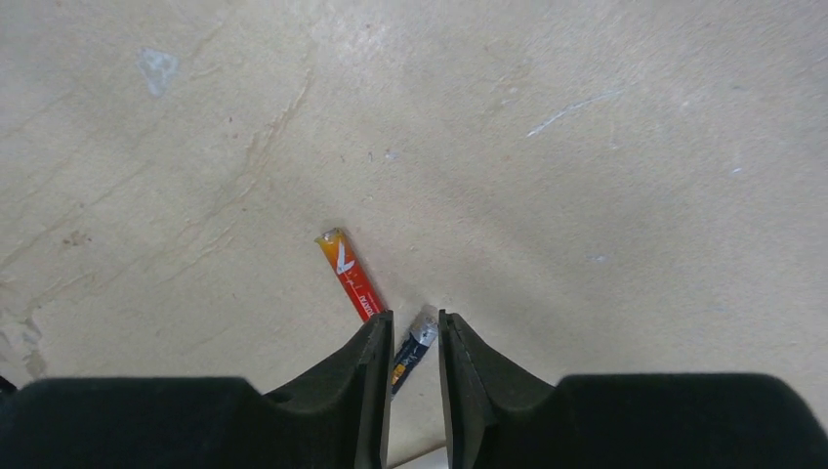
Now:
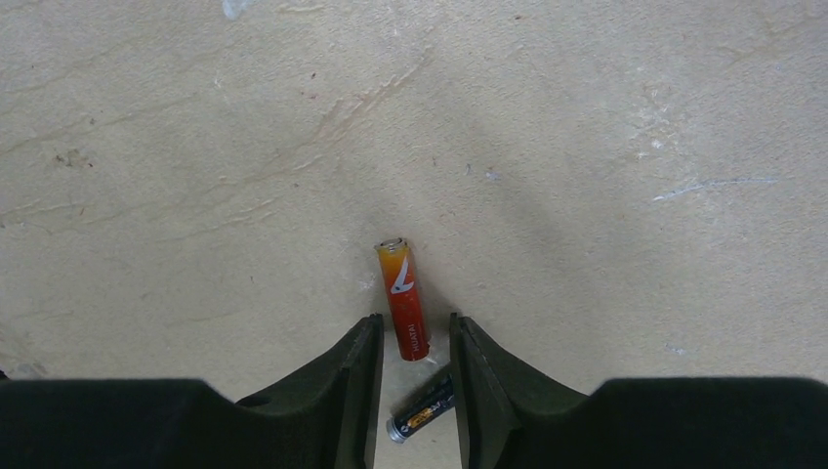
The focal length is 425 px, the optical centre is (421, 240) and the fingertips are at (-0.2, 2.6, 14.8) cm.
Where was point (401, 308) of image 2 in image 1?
[350, 284]
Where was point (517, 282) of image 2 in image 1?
[441, 238]
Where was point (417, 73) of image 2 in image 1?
[307, 93]
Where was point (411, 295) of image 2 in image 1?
[355, 271]
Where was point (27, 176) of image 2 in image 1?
[47, 262]
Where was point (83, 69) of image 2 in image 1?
[64, 167]
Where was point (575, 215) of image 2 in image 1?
[468, 168]
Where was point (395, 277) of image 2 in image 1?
[337, 260]
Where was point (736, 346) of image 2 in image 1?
[647, 240]
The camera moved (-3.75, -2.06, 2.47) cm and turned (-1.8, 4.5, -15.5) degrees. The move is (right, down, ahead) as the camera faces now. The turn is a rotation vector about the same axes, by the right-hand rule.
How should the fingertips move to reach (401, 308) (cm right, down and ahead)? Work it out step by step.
In image 1: (350, 284)
Lens distortion: small
Corrected for the turn = (350, 284) rotated by (1.8, -4.5, 15.5) degrees = (308, 246)
Shift in x = 308 - 401 = -93 px
Pixels from centre = 308 - 421 = -113 px
Depth = (focal length * move right - pixels from centre * move ahead) / shift = (425 * (-3.75) - (-113) * 2.47) / (-93) = (-1593.75 - (-279.11)) / (-93) = -1314.64 / (-93) = 14.1 cm
Right of the camera = (x - centre x) * depth / focal length = (401 - 421) * 14.1 / 425 = -0.7 cm
Down from the camera = (y - centre y) * depth / focal length = (308 - 240) * 14.1 / 425 = 2.3 cm
Offset = (right, down, depth) - fingertips = (-0.7, 2.3, 14.1) - (-0.2, 2.6, 14.8) = (-0.5, -0.3, -0.7) cm
Is that point where the fingertips would close? yes
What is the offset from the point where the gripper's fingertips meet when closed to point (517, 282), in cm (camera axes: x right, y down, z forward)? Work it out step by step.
In image 1: (441, 238)
Lens distortion: small
Corrected for the turn = (441, 238) rotated by (1.8, -4.5, 15.5) degrees = (410, 226)
Shift in x = 410 - 517 = -107 px
Pixels from centre = 410 - 421 = -11 px
Depth = (focal length * move right - pixels from centre * move ahead) / shift = (425 * (-3.75) - (-11) * 2.47) / (-107) = (-1593.75 - (-27.17)) / (-107) = -1566.58 / (-107) = 14.6 cm
Right of the camera = (x - centre x) * depth / focal length = (517 - 421) * 14.6 / 425 = 3.3 cm
Down from the camera = (y - centre y) * depth / focal length = (282 - 240) * 14.6 / 425 = 1.4 cm
Offset = (right, down, depth) - fingertips = (3.3, 1.4, 14.6) - (-0.2, 2.6, 14.8) = (3.5, -1.2, -0.2) cm
Is that point where the fingertips would close? maybe
